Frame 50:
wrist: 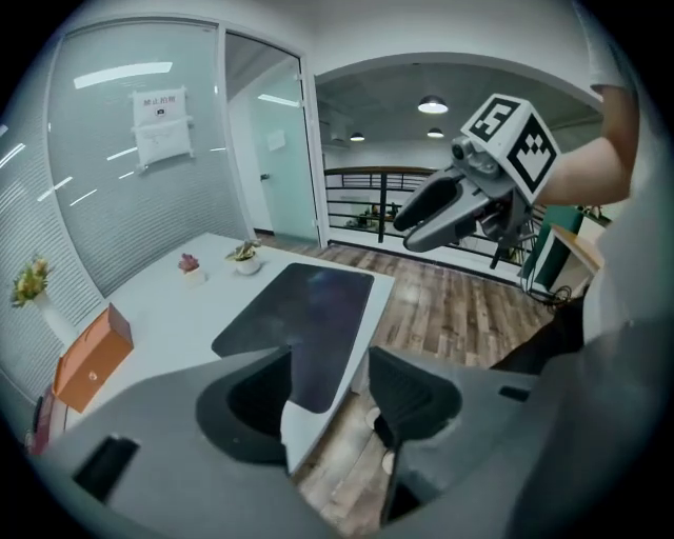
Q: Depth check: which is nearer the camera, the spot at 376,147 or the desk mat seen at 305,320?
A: The desk mat seen at 305,320
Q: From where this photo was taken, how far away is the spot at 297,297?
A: 28.7 centimetres
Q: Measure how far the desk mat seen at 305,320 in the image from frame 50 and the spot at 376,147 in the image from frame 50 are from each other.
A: 517.1 centimetres
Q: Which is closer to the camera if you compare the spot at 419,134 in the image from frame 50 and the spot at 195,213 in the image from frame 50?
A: The spot at 195,213 in the image from frame 50
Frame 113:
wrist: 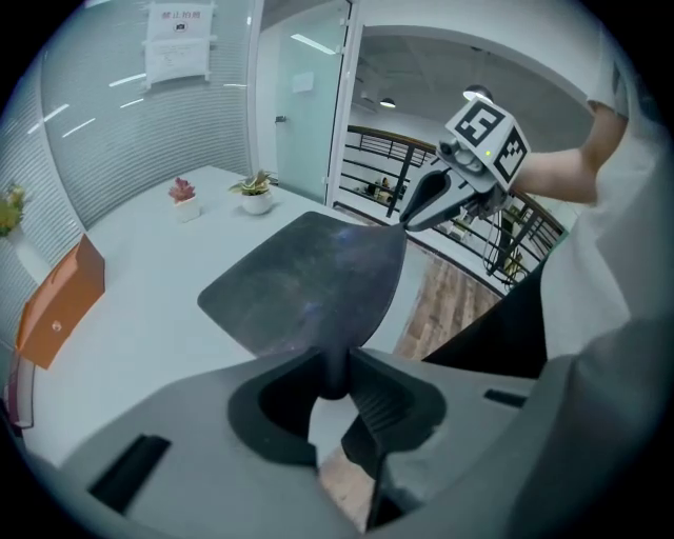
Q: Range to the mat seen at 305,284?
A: 18.9 centimetres
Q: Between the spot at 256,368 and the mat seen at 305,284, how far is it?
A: 12.4 centimetres
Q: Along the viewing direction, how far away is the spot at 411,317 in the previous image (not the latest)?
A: 106.0 centimetres
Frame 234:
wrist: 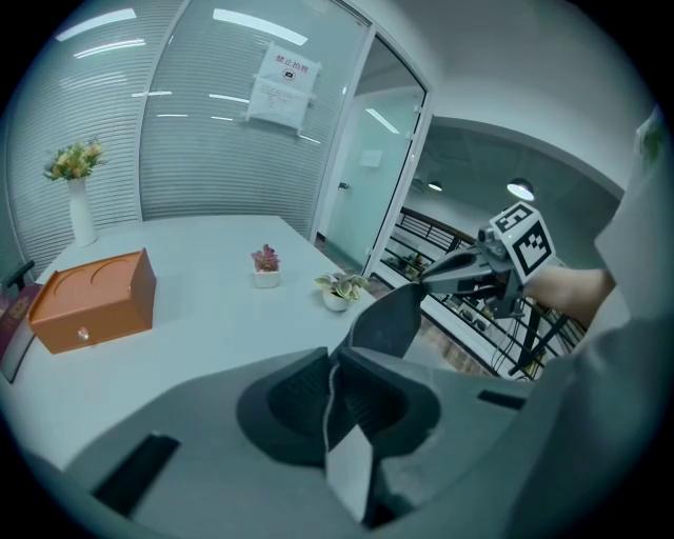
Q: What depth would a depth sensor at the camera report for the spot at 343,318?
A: 31.2 centimetres
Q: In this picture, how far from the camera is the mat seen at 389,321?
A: 17.2 centimetres
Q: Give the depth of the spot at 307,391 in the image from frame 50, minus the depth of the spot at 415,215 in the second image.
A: -4.7 centimetres
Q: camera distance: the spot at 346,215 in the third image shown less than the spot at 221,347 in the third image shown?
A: Nope
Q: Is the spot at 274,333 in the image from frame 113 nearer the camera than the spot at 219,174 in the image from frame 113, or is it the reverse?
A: The spot at 274,333 in the image from frame 113
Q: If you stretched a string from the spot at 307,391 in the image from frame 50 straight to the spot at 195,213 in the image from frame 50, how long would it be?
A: 119.1 centimetres
